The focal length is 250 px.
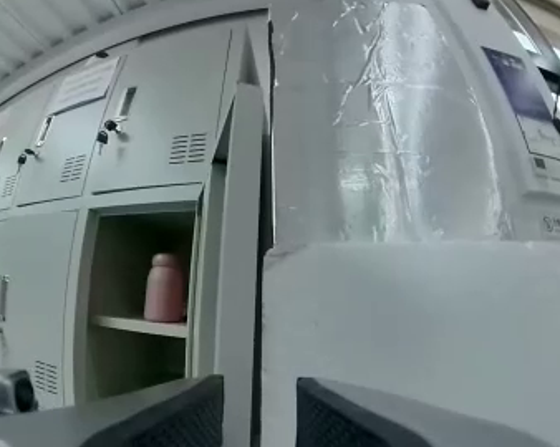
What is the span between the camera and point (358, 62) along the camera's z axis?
1.593 feet

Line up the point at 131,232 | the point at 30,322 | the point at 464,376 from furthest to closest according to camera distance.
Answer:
the point at 131,232 > the point at 30,322 > the point at 464,376

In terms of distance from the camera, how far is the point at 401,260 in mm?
287

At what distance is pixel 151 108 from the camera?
1.530ft

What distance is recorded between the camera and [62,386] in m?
0.310

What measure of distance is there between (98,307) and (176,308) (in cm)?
16.9

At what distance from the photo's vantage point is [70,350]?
0.332 metres

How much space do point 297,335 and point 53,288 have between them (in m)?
0.475

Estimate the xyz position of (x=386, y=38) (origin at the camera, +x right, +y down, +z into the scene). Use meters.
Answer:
(0.249, -0.430, 0.504)

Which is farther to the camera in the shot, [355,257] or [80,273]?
[80,273]

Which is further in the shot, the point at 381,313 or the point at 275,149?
the point at 275,149

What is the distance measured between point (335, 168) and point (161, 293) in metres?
0.394

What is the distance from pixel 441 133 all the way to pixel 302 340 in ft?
1.434

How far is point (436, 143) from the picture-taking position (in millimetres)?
416

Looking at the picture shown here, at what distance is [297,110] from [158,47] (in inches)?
16.37

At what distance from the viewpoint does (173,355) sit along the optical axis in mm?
686

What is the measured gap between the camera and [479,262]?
10.87 inches

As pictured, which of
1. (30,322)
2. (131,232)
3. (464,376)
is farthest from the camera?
(131,232)

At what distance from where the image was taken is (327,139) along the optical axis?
43.5 centimetres

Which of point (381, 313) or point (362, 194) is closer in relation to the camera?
point (381, 313)

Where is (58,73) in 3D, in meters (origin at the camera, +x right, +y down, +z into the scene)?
(-1.539, -1.144, 1.298)

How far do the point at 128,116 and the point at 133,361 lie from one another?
0.592m

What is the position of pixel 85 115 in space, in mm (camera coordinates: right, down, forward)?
(-467, -283, 498)
